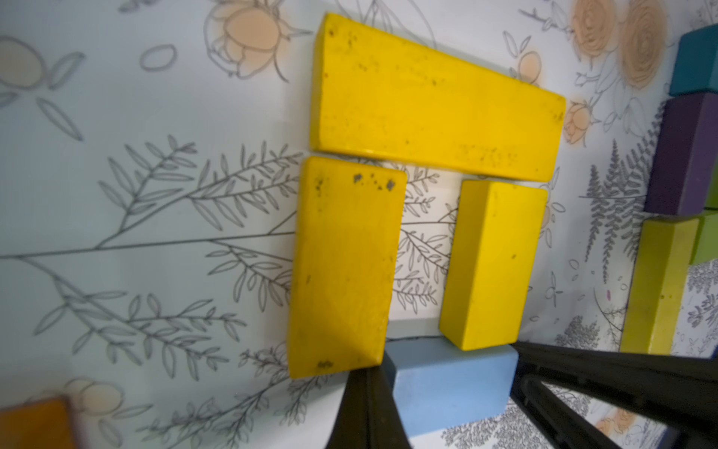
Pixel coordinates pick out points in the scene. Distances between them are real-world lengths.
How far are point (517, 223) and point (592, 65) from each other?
86mm

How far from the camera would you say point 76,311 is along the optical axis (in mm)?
63

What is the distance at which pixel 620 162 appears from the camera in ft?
0.446

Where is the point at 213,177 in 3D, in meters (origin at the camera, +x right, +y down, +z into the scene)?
(-0.041, -0.012, 0.069)

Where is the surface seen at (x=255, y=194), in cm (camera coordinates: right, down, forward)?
(-3.1, -0.8, 7.3)

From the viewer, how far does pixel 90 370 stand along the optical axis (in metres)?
0.066

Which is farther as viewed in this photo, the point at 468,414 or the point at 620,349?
the point at 620,349

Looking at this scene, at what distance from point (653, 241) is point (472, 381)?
0.151 meters

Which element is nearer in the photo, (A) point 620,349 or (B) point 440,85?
(B) point 440,85

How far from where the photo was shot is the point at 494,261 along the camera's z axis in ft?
0.304

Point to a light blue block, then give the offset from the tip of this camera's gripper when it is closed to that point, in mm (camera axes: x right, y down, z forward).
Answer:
[446, 385], offset (30, 5, -4)

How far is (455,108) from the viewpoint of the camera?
0.076 meters

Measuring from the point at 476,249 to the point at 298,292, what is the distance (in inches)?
2.48

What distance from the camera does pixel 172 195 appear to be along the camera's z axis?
2.60 inches

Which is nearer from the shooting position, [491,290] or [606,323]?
[491,290]

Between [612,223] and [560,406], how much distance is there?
100 mm

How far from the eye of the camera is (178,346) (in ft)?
0.238

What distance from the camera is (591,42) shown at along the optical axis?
0.368 feet
